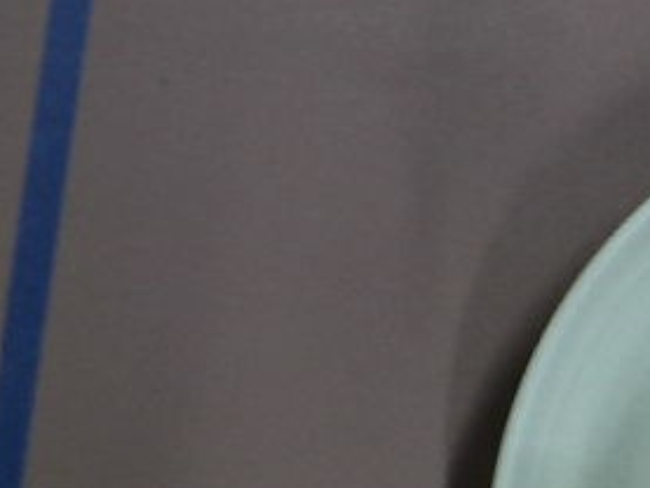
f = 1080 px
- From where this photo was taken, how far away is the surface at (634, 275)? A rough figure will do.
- around 25 cm
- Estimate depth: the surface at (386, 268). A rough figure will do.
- around 26 cm
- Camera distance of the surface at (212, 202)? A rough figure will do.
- around 26 cm
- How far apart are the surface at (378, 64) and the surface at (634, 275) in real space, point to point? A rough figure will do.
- around 8 cm
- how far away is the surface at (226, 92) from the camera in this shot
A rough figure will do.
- around 26 cm
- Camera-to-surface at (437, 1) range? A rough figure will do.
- around 26 cm
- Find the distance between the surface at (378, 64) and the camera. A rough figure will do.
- around 26 cm
